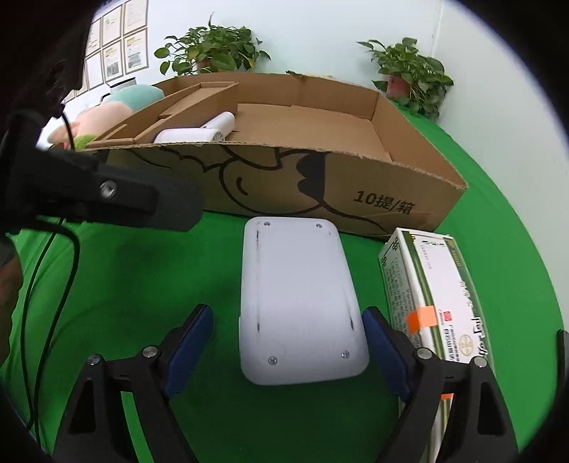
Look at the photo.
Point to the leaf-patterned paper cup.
not in this picture
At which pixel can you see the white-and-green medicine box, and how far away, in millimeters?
column 434, row 303, 99mm
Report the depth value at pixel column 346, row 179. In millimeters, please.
about 127mm
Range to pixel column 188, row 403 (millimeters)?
about 85mm
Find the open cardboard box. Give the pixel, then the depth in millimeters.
column 320, row 185, 135mm
